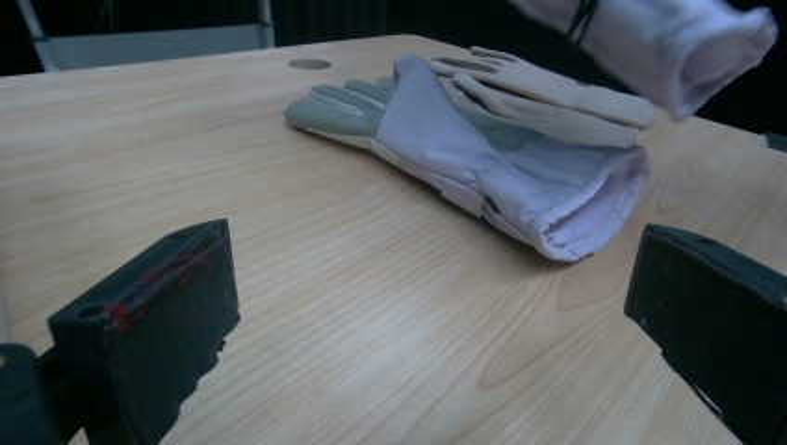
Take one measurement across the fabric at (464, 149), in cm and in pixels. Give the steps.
True size ≈ 24.2 cm
Edge pixels: (315, 89), (628, 216)
Size in pixels = √((628 - 315)² + (216 - 89)²) = 338 px
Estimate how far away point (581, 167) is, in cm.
22.1
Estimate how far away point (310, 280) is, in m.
0.180
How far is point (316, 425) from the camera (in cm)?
12.7
